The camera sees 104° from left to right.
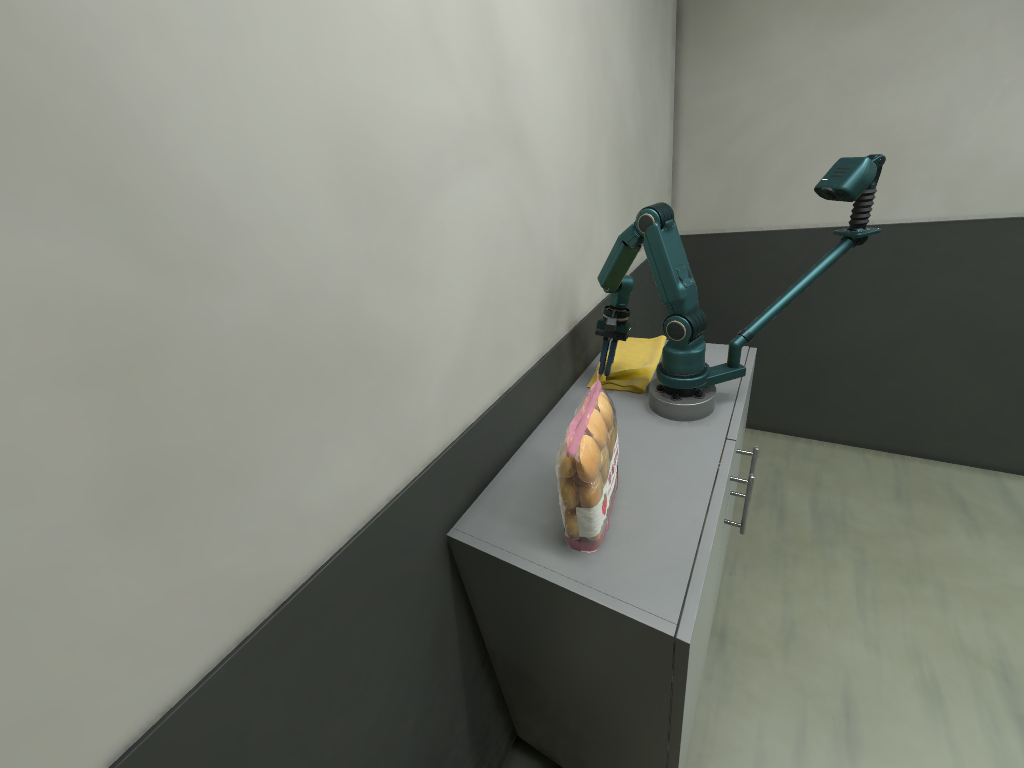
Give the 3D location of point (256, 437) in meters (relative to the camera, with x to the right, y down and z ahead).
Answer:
(-0.284, 0.059, 0.446)

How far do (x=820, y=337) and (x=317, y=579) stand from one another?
6.731ft

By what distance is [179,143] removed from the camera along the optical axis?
1.170 feet

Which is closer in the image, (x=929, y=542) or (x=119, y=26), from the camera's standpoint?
(x=119, y=26)

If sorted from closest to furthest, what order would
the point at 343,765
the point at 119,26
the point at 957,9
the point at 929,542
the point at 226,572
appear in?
1. the point at 119,26
2. the point at 226,572
3. the point at 343,765
4. the point at 957,9
5. the point at 929,542

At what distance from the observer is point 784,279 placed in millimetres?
1704

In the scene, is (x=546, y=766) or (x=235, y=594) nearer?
(x=235, y=594)

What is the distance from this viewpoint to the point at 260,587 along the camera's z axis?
47.4 centimetres

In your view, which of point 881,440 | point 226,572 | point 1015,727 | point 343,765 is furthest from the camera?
point 881,440

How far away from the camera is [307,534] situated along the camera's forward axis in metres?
0.52

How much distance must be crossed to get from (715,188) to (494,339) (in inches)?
56.88

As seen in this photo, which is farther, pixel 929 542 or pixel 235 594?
pixel 929 542

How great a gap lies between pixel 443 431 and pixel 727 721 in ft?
3.85

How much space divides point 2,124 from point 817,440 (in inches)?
99.83

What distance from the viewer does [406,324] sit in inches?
23.81

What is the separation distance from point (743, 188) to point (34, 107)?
76.74 inches

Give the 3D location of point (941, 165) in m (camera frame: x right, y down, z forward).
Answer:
(1.416, -0.720, 1.326)

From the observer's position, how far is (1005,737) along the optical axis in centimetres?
99.2

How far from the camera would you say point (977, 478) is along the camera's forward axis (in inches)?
64.31

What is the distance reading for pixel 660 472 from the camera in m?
0.79

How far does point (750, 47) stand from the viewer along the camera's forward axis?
1.42 metres

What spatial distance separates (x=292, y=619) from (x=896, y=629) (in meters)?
1.68

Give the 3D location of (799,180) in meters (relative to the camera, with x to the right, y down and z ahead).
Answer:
(1.093, -0.774, 1.529)
